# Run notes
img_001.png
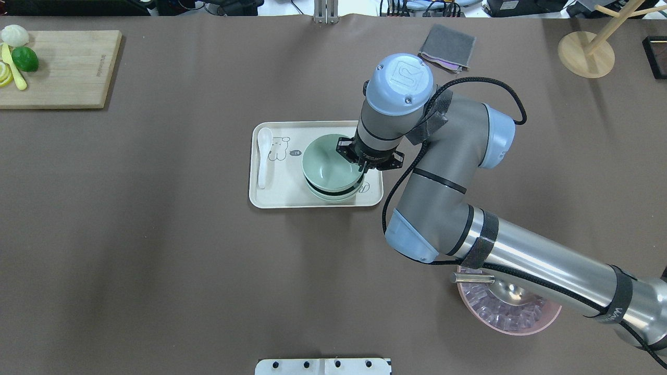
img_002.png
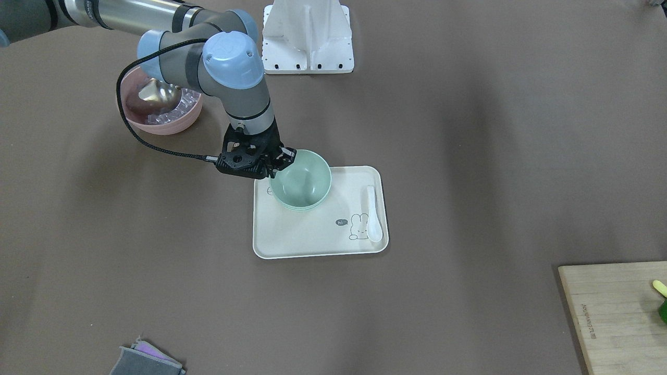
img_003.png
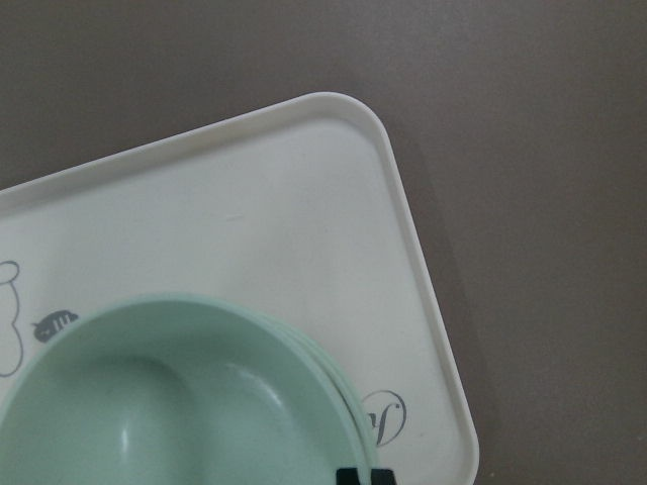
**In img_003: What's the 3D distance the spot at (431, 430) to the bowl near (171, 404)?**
Around 5.1 inches.

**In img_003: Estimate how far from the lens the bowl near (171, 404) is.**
Around 8.4 inches.

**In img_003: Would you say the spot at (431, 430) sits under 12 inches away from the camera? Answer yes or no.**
Yes.

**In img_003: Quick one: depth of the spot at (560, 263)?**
Around 9.4 inches.

